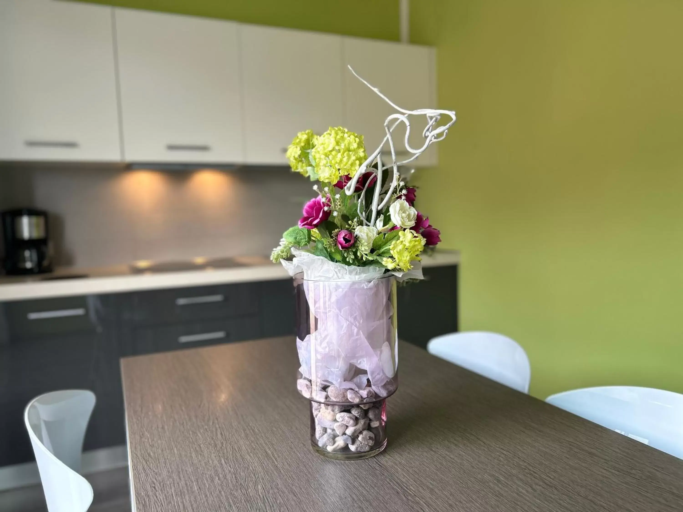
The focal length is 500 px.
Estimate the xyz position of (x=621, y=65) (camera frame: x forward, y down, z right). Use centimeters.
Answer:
(194, -75, 110)

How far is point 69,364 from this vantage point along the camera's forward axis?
2316mm

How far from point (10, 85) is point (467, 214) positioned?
2.44m

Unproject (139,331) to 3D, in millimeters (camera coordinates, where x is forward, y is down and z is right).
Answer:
(2434, 370, -991)

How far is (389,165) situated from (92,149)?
2.01 meters

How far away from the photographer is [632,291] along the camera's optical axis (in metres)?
1.96

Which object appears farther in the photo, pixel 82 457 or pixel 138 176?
pixel 138 176

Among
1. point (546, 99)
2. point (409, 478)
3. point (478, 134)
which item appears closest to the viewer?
point (409, 478)

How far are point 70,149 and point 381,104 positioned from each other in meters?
1.73

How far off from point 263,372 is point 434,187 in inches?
87.1

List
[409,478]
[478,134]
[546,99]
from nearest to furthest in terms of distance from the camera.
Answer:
[409,478] < [546,99] < [478,134]

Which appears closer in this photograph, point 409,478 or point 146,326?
point 409,478

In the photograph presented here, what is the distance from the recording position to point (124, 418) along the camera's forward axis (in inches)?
96.0

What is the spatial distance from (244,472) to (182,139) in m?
2.08

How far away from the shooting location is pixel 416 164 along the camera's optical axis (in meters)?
3.18

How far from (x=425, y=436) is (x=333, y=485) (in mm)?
252

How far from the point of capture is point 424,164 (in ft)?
10.4

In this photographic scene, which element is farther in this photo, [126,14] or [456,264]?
[456,264]

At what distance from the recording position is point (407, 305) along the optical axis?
2984mm

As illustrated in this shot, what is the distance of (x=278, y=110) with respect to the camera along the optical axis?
9.09 feet

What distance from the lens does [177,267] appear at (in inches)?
106

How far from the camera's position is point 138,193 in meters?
2.85

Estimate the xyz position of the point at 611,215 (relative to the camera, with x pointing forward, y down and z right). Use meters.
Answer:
(2.03, -0.17, 1.11)
